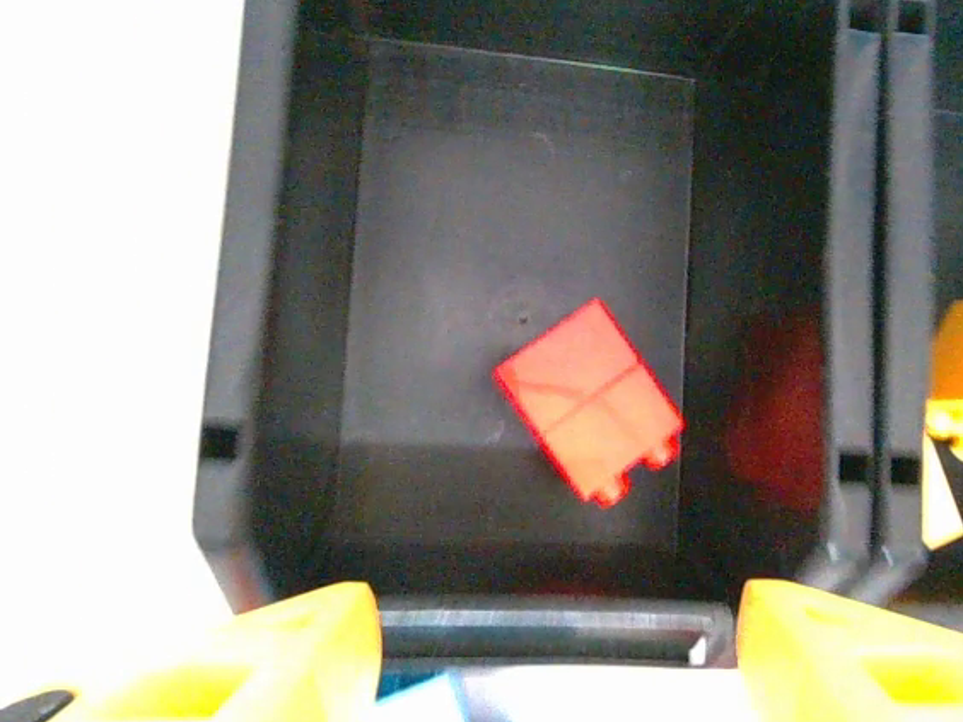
- side offset the red lego (centimetres): right 0.5
